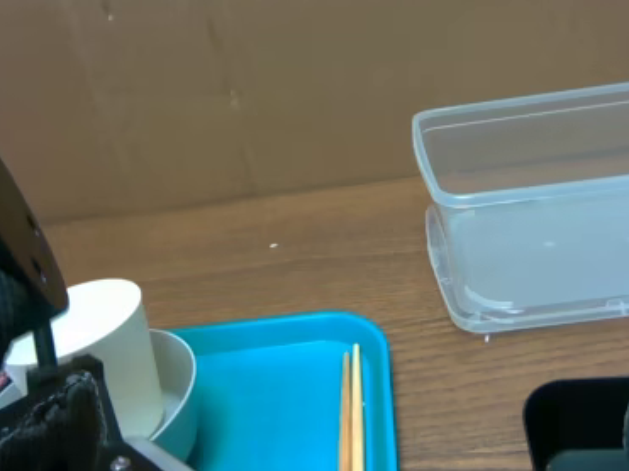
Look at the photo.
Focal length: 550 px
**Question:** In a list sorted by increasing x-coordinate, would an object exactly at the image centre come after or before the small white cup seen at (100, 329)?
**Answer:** after

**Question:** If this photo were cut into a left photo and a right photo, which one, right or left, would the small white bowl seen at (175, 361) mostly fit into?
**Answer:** left

